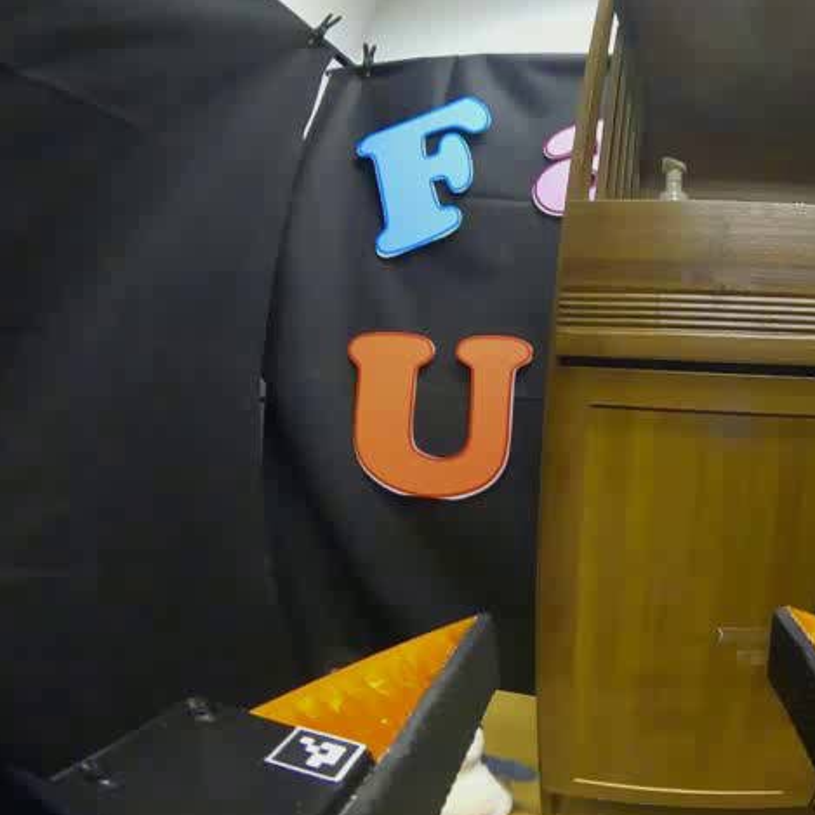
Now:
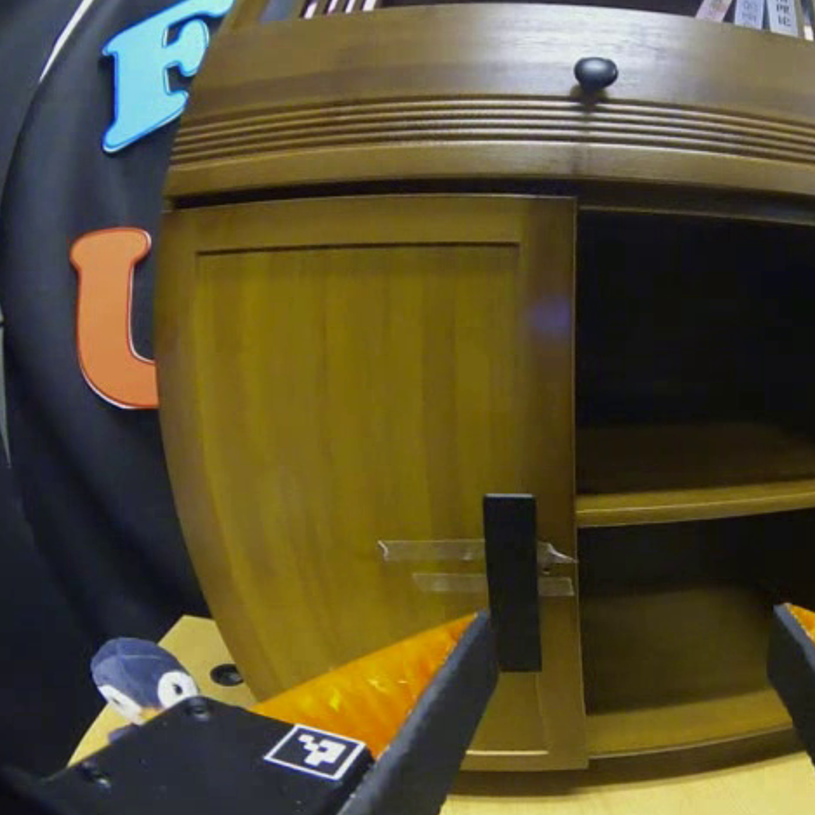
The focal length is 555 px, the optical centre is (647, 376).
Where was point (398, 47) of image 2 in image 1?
[744, 245]
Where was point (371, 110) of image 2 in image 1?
[737, 302]
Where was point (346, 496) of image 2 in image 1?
[699, 598]
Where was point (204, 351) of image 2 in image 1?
[593, 483]
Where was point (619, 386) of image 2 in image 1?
out of view
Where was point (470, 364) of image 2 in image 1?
[813, 504]
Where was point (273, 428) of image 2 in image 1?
[647, 546]
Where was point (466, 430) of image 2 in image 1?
[804, 552]
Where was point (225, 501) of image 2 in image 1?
[585, 599]
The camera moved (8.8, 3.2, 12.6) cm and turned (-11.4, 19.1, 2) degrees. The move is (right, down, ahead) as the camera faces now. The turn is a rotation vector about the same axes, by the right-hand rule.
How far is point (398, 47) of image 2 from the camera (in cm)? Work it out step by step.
Same point in image 1: (744, 245)
Lens distortion: too large to triangulate
Depth: about 25.3 cm
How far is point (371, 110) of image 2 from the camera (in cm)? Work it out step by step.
Same point in image 1: (737, 302)
Lens distortion: too large to triangulate
Depth: about 25.4 cm
